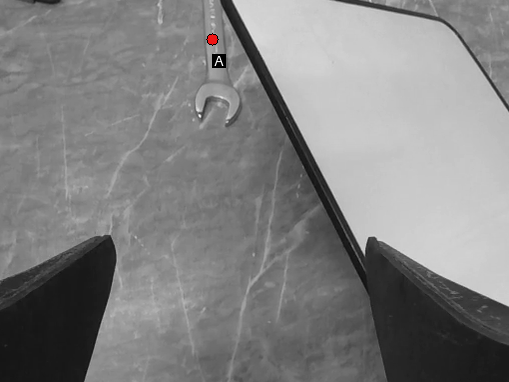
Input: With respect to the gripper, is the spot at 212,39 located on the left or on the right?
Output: left
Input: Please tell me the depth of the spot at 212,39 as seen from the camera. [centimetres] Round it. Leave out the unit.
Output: 43
